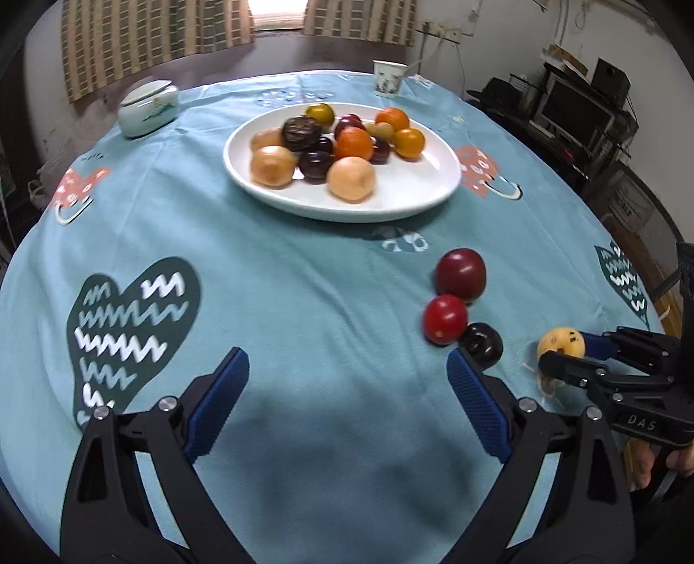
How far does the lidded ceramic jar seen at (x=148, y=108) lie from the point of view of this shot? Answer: Approximately 29.8 cm
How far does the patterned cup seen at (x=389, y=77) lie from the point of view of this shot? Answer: Approximately 44.6 cm
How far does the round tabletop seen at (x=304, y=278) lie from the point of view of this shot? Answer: Approximately 18.6 cm
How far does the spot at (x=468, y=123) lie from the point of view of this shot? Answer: Approximately 42.0 cm
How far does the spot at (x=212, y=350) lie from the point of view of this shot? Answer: Approximately 14.7 cm
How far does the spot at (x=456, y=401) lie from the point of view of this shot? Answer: Approximately 14.3 cm
